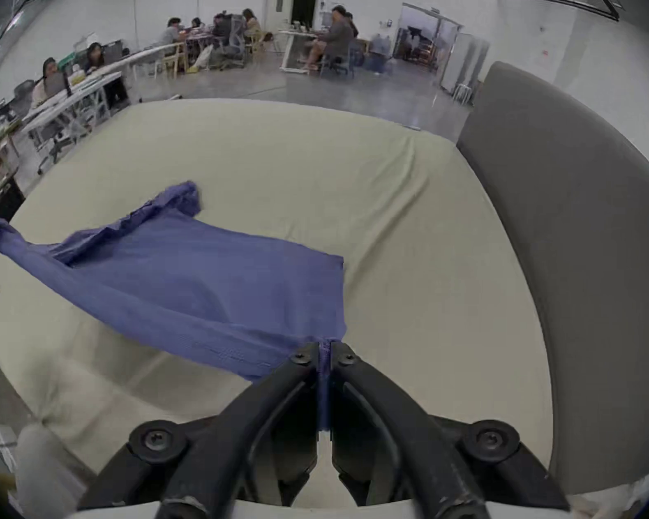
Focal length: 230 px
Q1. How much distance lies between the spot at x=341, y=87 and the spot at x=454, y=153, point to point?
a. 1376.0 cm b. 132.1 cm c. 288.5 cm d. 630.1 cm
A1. c. 288.5 cm

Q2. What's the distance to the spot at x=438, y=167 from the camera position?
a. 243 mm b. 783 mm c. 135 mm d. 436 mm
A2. b. 783 mm

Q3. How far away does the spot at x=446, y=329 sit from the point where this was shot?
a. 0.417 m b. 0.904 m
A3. a. 0.417 m

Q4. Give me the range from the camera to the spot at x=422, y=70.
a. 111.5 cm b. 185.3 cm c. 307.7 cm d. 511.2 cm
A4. d. 511.2 cm

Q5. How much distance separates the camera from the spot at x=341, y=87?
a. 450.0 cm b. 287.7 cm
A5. b. 287.7 cm

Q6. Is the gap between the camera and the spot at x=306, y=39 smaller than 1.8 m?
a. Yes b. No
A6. b. No

